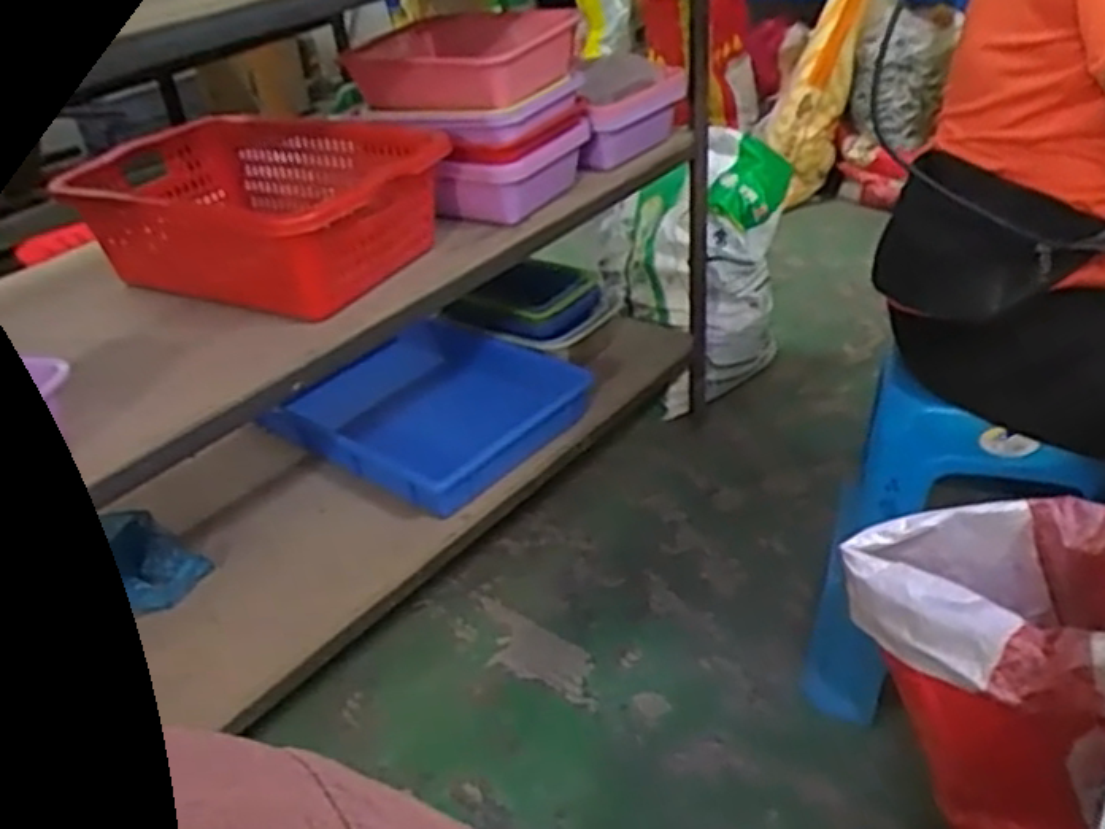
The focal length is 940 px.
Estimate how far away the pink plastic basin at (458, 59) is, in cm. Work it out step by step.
Opposite edges: (340, 60), (575, 50)
True size ~ 33.0 cm
Size in pixels = sqrt((575 - 340)**2 + (60 - 50)**2) = 235 px
Distance from the camera = focal length * true size / size in pixels = 940 * 33.0 / 235 = 132.0 cm
